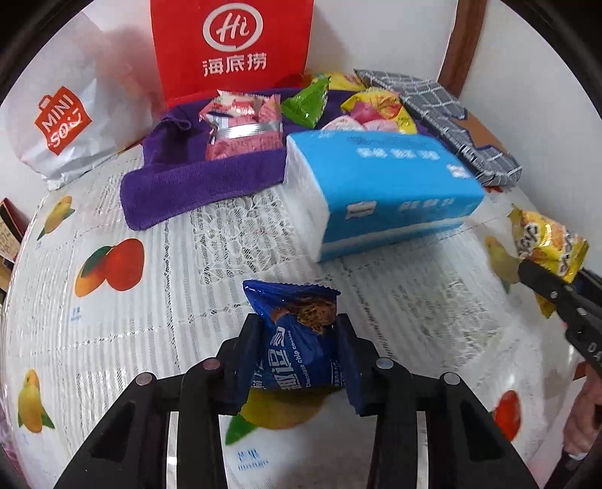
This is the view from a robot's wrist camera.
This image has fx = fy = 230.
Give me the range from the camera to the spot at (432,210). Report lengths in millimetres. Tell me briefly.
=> The z-distance from the camera to the spot at (432,210) is 142 mm.
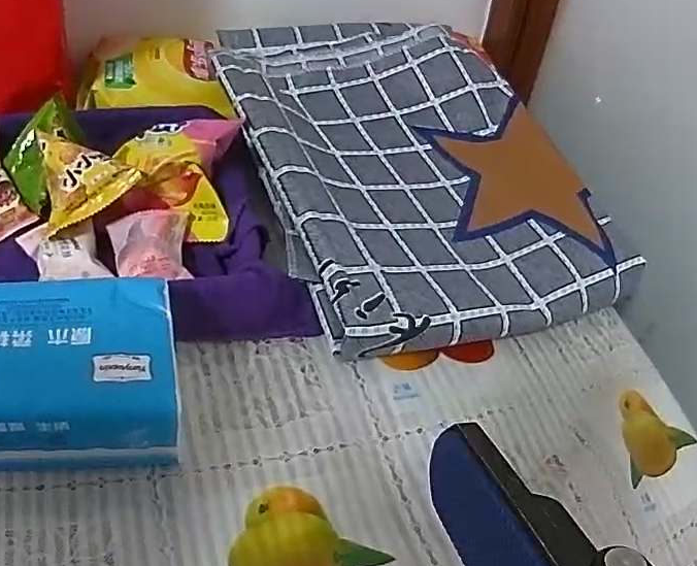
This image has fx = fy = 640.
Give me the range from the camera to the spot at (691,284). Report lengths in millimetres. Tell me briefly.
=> The z-distance from the camera to the spot at (691,284) is 518 mm.
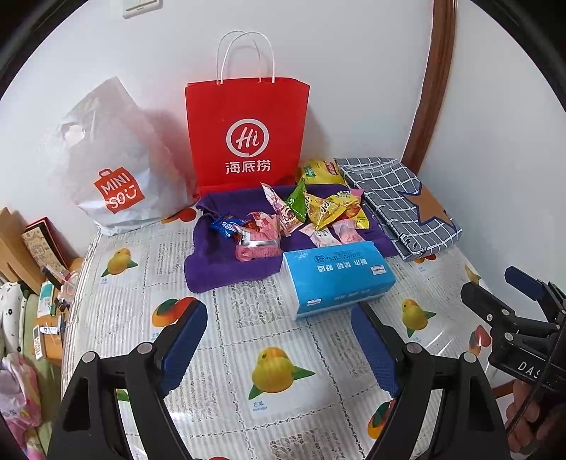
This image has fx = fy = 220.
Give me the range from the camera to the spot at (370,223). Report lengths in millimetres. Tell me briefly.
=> The z-distance from the camera to the spot at (370,223) is 408 mm.
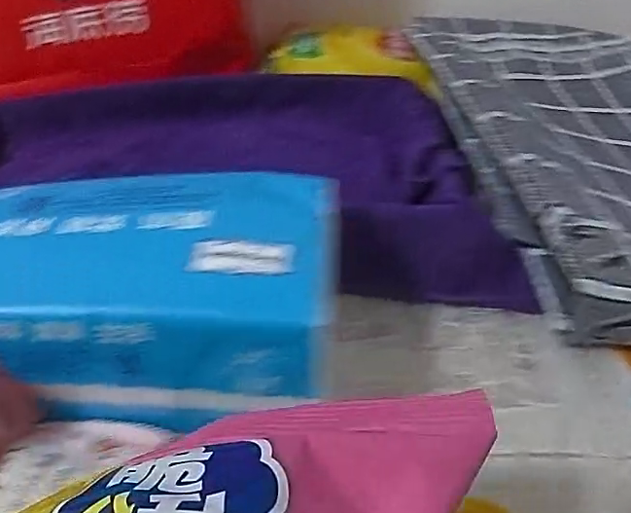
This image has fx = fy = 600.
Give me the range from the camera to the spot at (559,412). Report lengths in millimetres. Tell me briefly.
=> The z-distance from the camera to the spot at (559,412) is 202 mm.
